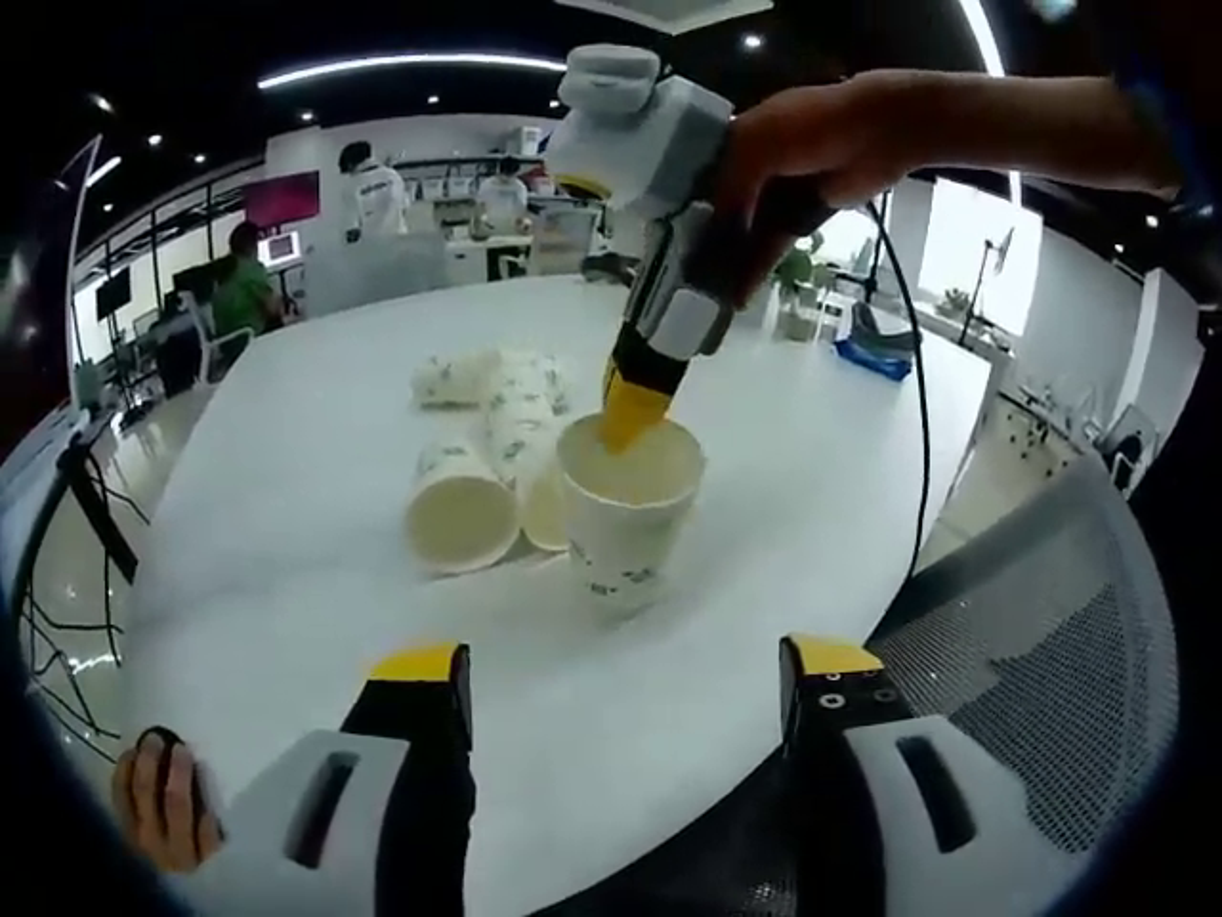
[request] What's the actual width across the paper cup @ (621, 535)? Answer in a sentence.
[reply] That'd be about 58 millimetres.
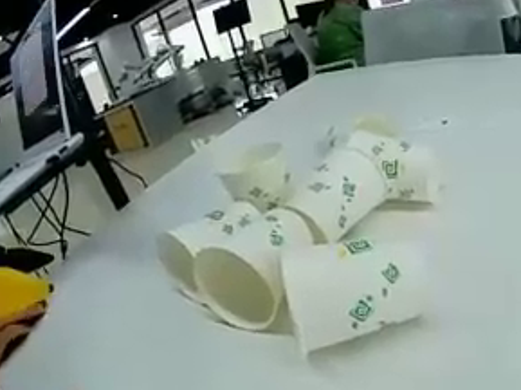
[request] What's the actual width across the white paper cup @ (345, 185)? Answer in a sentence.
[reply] That'd be about 60 millimetres.
